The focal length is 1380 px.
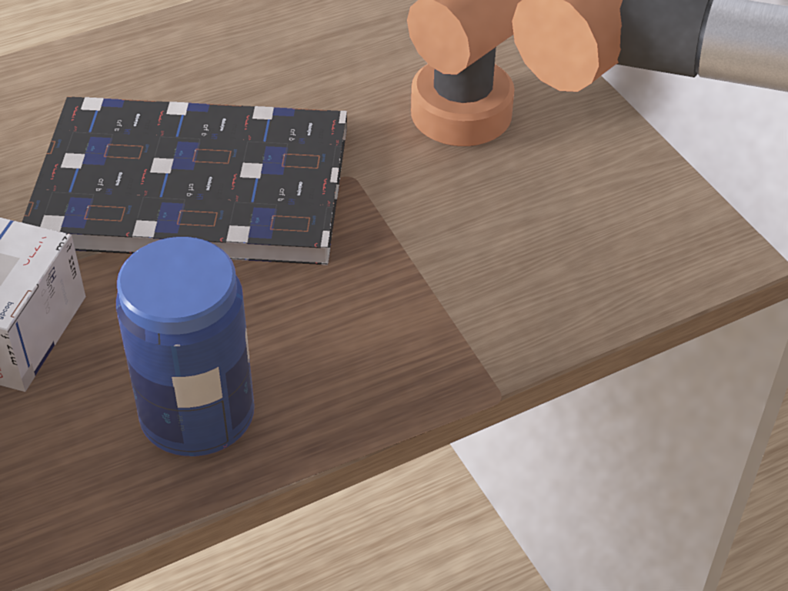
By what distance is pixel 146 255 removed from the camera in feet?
2.850

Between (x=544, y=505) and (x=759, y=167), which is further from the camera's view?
(x=544, y=505)

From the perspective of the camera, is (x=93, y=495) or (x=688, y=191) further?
(x=688, y=191)

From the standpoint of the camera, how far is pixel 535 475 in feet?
5.525

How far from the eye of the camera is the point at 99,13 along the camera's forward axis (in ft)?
8.535

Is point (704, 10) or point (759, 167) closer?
point (704, 10)

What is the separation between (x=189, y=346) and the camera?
84.7 cm

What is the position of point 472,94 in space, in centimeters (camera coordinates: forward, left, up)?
(113.3, -6.4, 16.6)

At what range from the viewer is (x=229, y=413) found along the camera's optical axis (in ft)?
2.994

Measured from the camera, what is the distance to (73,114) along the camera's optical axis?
1.148 m

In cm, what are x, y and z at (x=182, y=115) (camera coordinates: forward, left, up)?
(114.8, 17.6, 15.0)

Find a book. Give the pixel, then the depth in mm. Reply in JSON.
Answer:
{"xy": [192, 178], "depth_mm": 1096}

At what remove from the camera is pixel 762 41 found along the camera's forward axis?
2.608ft

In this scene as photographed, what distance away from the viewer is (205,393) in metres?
0.884

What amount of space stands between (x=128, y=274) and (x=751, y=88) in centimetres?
49.0

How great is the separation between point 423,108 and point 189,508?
1.340 feet

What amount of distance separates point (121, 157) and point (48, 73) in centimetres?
15.8

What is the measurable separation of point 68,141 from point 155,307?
0.338 meters
